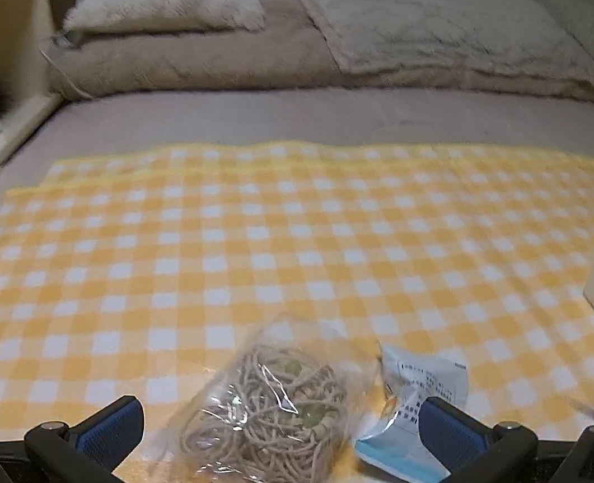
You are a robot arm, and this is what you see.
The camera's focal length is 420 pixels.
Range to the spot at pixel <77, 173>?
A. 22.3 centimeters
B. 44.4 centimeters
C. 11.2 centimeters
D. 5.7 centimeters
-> B
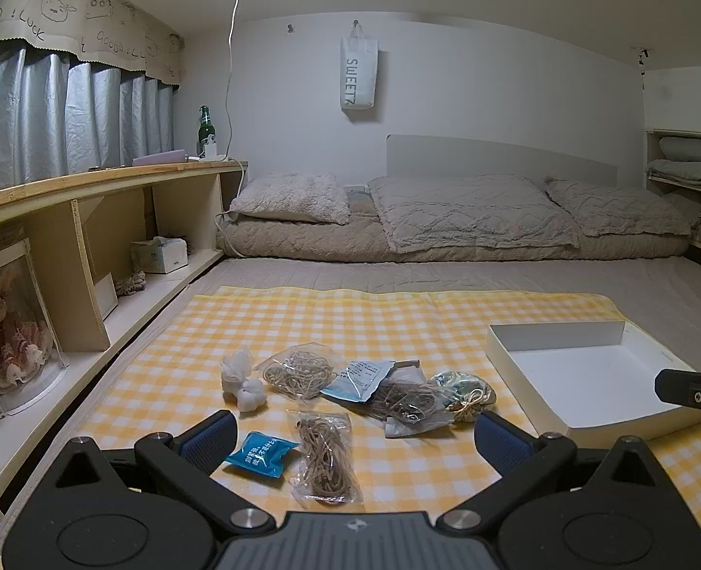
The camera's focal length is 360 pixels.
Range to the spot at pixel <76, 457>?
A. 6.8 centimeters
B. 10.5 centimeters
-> A
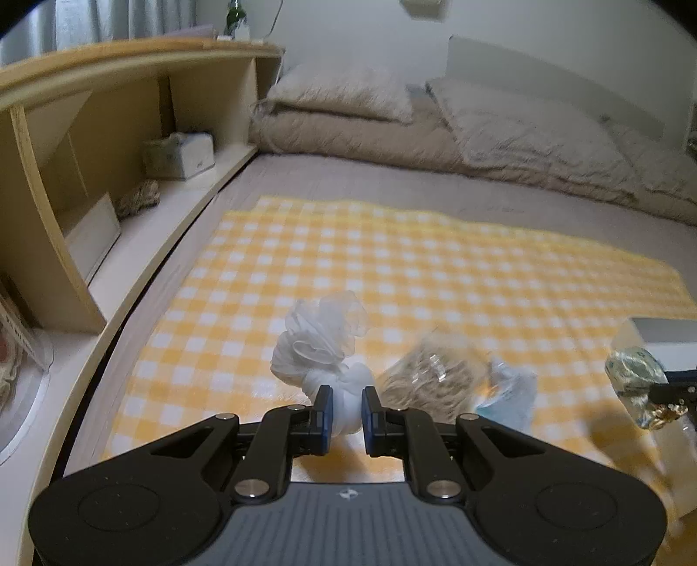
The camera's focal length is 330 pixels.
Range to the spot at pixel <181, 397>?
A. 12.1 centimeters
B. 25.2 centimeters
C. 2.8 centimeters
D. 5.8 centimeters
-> B
